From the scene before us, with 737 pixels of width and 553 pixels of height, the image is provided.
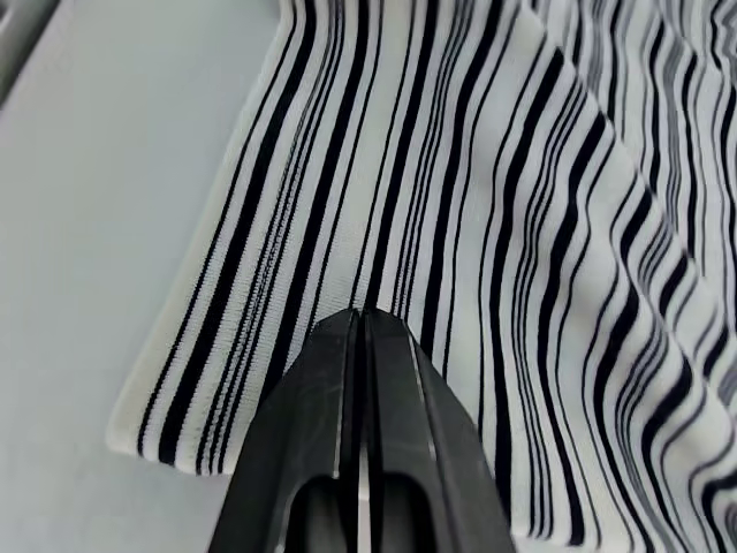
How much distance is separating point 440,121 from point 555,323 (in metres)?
0.078

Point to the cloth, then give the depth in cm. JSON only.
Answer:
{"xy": [461, 207], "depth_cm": 11.7}

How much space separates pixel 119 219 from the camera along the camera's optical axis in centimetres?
9.7

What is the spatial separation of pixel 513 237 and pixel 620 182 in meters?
0.052

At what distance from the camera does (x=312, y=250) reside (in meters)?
0.102

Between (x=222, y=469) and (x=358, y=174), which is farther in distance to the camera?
(x=358, y=174)

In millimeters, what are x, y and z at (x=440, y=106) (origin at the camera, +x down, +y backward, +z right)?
(-64, -119, 25)

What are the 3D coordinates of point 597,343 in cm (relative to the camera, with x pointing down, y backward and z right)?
(1.6, -11.9, 7.8)

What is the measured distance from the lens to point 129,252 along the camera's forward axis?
0.095m

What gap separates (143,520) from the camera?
83 millimetres

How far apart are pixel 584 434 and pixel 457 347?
0.154ft

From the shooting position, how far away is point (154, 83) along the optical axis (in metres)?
0.110

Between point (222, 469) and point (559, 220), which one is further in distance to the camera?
point (559, 220)

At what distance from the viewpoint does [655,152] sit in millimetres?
153

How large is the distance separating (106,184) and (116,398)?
0.060 metres

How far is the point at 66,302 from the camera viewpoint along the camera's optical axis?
3.57 inches

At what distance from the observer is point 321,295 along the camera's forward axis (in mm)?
100
